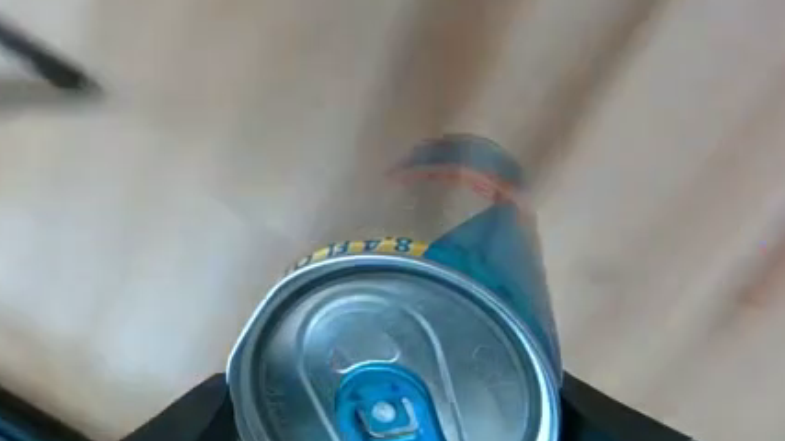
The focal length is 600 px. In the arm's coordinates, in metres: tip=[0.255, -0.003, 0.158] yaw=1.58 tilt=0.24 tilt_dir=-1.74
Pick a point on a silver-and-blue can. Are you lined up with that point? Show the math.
Silver-and-blue can: pixel (396, 368)
Going straight down, the gripper lands at: (384, 401)
Gap right in the picture ≈ 0.003 m
Gap up in the picture ≈ 0.014 m
Picture right, in the arm's axes = (cos(yaw), sin(yaw)) = (cos(1.58), sin(1.58)) = (-0.009, 1.000)
Picture up, in the arm's axes = (-sin(yaw), cos(yaw)) = (-1.000, -0.009)
Move = gap right × picture right + gap up × picture up = 0.003 × (-0.009, 1.000) + 0.014 × (-1.000, -0.009) = (-0.014, 0.003) m
Goal = tip + move = (0.255, -0.003) + (-0.014, 0.003) = (0.241, 0.000) m
Distance to move = √((-0.014)² + 0.003²) = 0.014 m
Lined up (within 0.02 m)? 0.014 < 0.02, so yes
